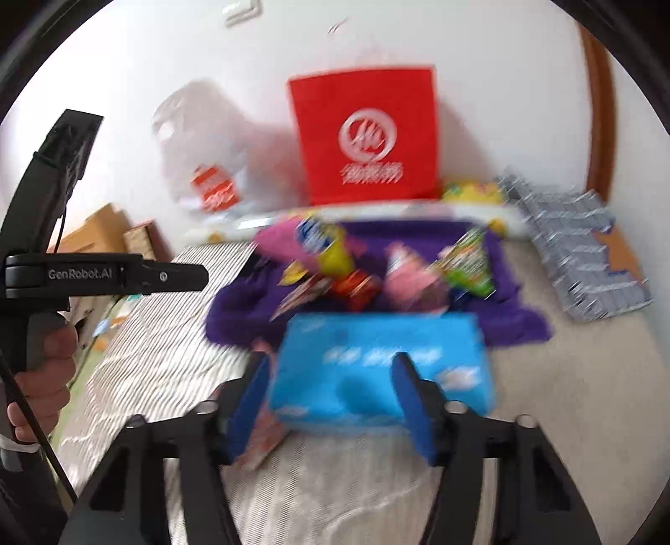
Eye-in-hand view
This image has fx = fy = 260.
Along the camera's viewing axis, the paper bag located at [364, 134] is 0.349 metres out.
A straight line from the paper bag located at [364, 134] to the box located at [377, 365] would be 0.347 metres long.
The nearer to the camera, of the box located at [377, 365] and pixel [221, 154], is the box located at [377, 365].
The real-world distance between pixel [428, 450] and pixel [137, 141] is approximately 0.878 metres.
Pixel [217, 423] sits 0.068 metres from the camera.
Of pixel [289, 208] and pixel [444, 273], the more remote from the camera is pixel [289, 208].
